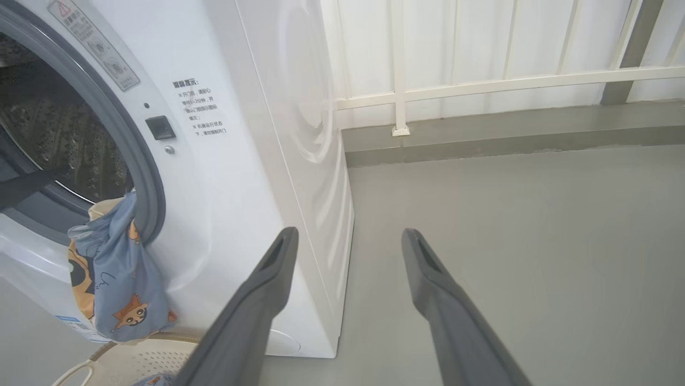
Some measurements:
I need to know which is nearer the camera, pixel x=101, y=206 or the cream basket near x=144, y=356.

Pixel x=101, y=206

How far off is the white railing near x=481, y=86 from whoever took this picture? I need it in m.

1.015 m

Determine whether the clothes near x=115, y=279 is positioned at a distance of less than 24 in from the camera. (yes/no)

Yes

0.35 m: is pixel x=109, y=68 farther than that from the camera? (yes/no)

No

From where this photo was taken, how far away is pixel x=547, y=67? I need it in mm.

969 mm

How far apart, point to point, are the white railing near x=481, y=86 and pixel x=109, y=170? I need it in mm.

1227 mm

